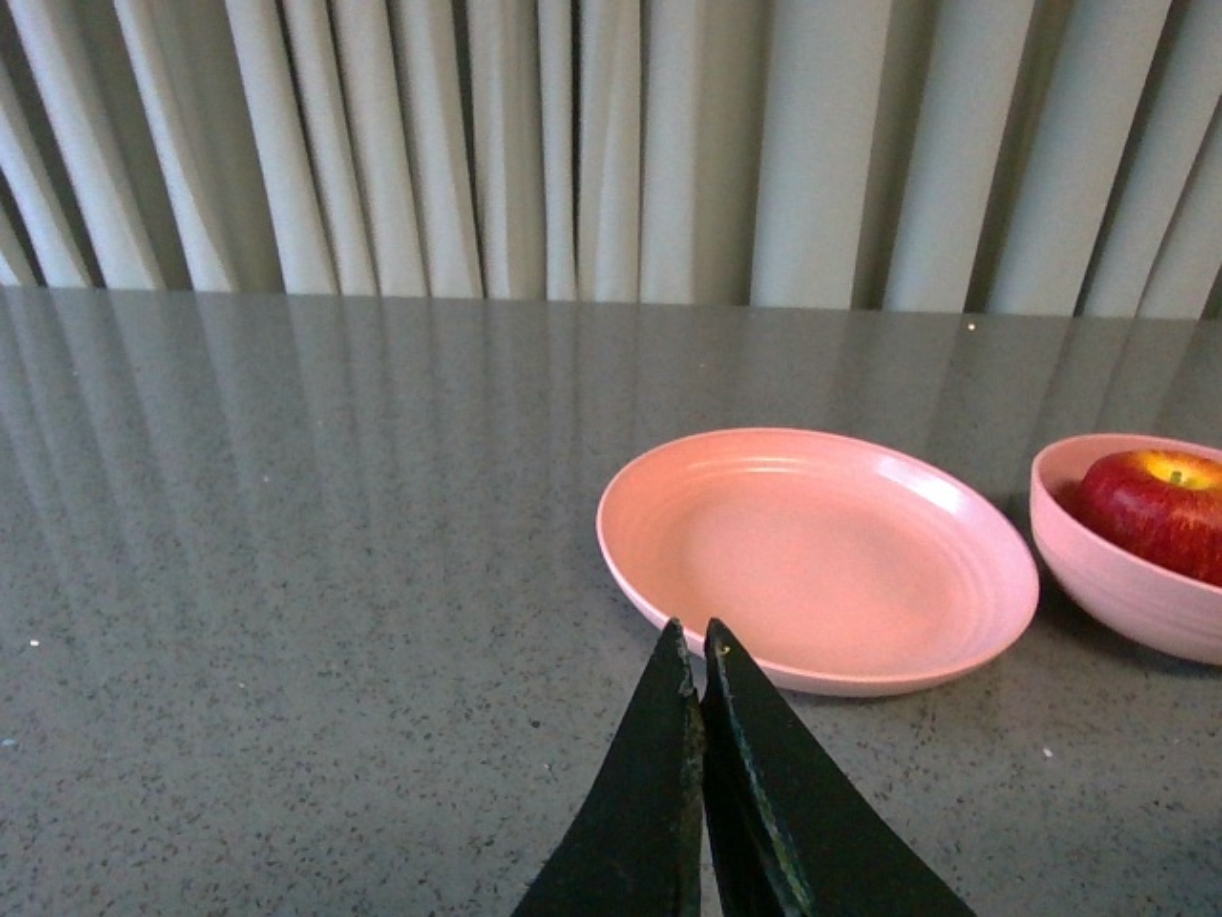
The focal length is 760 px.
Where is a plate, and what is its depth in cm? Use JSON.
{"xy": [867, 577], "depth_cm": 35.6}
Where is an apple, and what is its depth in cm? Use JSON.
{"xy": [1152, 501], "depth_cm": 31.6}
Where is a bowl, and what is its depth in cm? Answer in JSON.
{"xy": [1165, 610], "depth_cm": 28.3}
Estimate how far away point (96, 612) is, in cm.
32.9
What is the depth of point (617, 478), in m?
0.381
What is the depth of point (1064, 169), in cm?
65.8
